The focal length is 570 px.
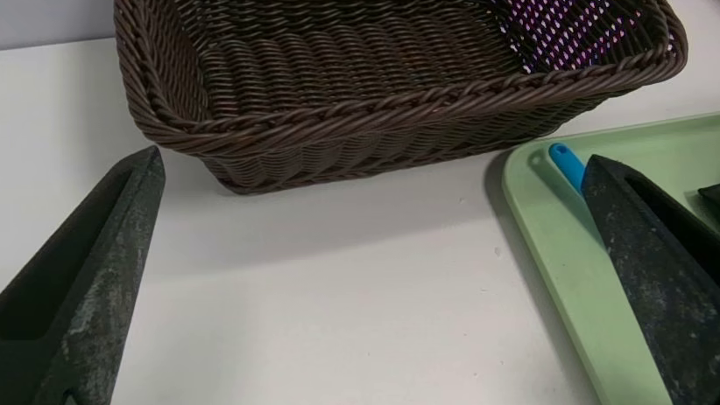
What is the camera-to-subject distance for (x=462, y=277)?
0.33 m

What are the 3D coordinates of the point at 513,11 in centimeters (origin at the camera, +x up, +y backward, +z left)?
(14.2, -42.1, -11.4)

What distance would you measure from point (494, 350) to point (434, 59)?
21.3 centimetres

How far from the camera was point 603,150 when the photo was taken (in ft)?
1.27

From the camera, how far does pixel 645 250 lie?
0.10 metres

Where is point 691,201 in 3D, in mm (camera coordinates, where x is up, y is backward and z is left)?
(1, -370, -211)

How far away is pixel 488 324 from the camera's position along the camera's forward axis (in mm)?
316

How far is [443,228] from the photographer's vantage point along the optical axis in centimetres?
34.9

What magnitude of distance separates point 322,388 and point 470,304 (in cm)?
9.5

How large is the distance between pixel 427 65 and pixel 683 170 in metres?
0.19

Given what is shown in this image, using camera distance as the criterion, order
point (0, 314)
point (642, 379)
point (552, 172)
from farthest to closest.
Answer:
point (552, 172) > point (642, 379) > point (0, 314)

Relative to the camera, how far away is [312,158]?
31.5cm

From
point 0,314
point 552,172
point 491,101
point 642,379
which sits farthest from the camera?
point 552,172

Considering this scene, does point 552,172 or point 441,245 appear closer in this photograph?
point 441,245

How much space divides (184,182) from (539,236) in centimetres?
22.2

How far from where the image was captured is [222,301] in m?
0.31

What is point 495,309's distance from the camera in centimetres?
32.2

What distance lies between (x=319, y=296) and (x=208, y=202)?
0.09 m

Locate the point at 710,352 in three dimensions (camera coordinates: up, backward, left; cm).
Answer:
(-2.2, -8.7, -5.2)

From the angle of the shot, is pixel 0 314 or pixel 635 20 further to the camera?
pixel 635 20

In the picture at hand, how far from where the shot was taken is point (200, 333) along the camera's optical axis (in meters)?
0.30

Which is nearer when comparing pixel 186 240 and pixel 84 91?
pixel 186 240

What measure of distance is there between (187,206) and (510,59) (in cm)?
25.4
